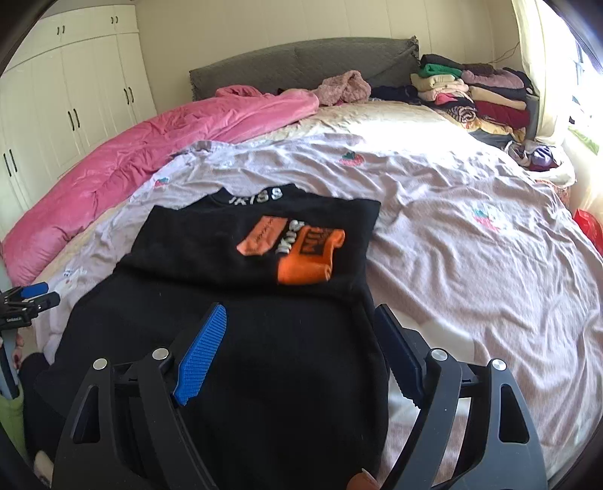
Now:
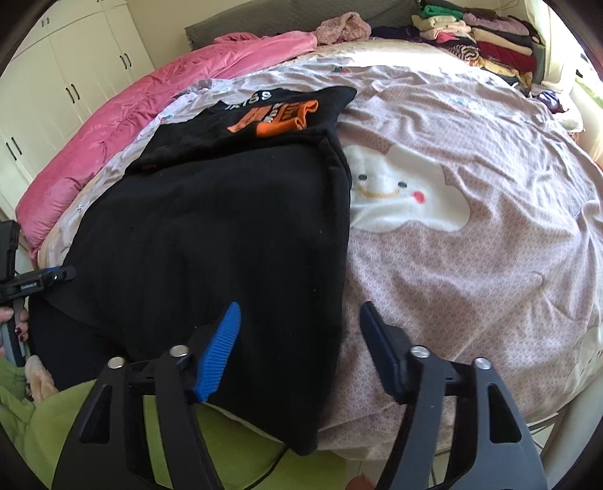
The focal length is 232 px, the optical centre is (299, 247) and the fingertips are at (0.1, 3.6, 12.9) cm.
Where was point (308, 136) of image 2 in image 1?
[338, 294]
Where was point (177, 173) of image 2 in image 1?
[180, 300]
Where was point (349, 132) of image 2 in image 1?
[381, 285]
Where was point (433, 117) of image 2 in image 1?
[463, 252]
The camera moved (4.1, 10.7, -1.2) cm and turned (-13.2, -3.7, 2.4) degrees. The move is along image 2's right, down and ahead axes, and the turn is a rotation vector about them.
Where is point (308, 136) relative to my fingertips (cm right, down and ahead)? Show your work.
In image 1: (338, 294)
Lens distortion: too large to triangulate
Estimated depth: about 21.7 cm
Right of the camera: about 0.9 cm
Down from the camera: about -11.3 cm
From the fingertips = (right, down, depth) - fingertips = (0.9, -11.3, 21.7) - (0.1, 3.6, 12.9) = (0.8, -14.9, 8.8) cm
Between the fingers? no
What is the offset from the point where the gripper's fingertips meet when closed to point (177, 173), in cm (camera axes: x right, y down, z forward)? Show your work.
In image 1: (180, 300)
Lens distortion: too large to triangulate
Estimated depth: about 25.4 cm
Right of the camera: about -15.4 cm
Down from the camera: about -9.4 cm
From the fingertips = (right, down, depth) - fingertips = (-15.4, -9.4, 25.4) - (0.1, 3.6, 12.9) = (-15.5, -13.0, 12.5) cm
Between the fingers? no
